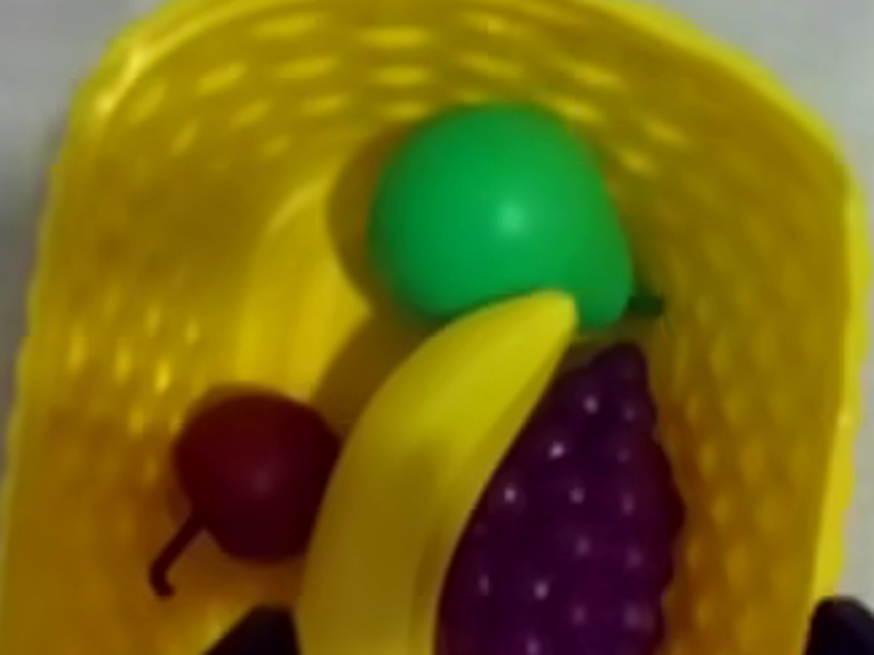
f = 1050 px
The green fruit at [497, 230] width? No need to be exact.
About 7 centimetres.
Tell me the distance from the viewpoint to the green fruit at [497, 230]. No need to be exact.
About 28 centimetres.
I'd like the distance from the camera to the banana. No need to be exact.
About 27 centimetres.
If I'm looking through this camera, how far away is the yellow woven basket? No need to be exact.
About 32 centimetres.
